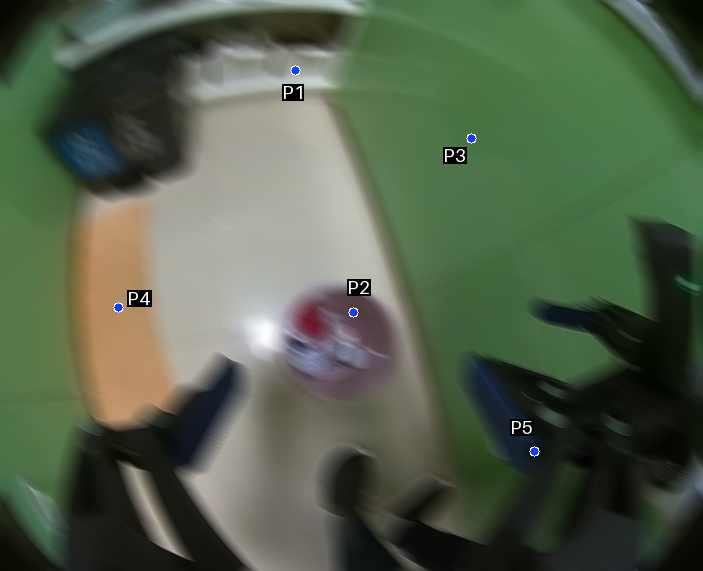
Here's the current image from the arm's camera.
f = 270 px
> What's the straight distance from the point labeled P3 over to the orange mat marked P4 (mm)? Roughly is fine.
883 millimetres.
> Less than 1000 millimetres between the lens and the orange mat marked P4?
Yes.
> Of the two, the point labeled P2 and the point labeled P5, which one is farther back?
The point labeled P2.
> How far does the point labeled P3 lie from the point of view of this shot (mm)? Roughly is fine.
375 millimetres.
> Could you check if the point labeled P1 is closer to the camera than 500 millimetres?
No.
